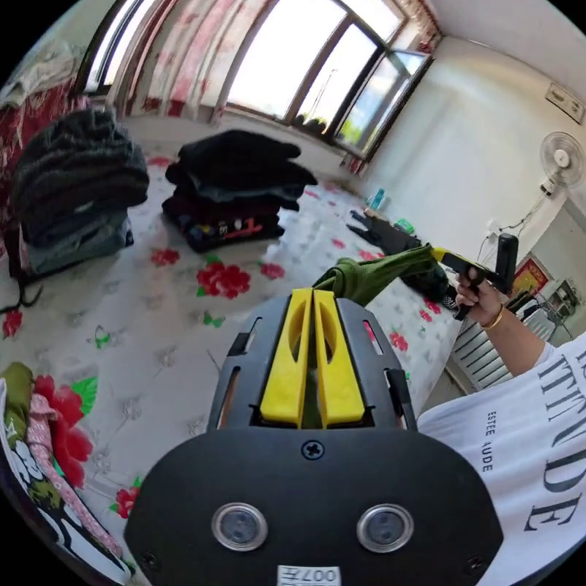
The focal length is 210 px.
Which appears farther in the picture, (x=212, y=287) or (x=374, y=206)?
(x=374, y=206)

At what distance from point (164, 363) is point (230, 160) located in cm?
48.6

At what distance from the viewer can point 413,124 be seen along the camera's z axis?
159.1 centimetres

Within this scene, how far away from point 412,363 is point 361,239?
2.952 ft

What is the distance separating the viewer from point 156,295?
47.1 cm

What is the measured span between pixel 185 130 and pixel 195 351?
71.20 inches

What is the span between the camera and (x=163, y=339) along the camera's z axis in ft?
1.326

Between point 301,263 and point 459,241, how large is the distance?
198.0cm

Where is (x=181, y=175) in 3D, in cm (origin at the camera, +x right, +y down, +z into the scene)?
(-36.1, -36.5, 54.3)

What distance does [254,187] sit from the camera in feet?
1.751

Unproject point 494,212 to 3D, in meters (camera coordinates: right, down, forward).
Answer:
(1.987, -0.816, 1.323)

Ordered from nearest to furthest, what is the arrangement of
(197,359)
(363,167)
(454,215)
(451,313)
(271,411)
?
(271,411), (197,359), (451,313), (454,215), (363,167)

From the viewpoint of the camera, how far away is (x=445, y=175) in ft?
5.191

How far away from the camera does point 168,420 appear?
299mm

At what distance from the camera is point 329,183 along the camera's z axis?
2225 millimetres

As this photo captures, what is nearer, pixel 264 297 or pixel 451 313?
pixel 264 297

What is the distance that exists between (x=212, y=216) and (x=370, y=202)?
2166 millimetres

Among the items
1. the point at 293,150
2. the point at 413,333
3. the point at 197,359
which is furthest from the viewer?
the point at 413,333

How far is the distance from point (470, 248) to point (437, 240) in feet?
1.259

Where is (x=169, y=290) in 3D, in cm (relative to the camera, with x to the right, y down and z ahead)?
(-32.8, -0.5, 49.6)

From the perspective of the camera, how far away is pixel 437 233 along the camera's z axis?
72.75 inches

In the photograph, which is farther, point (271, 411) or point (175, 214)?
point (175, 214)

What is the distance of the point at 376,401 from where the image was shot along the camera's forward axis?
6.2 cm
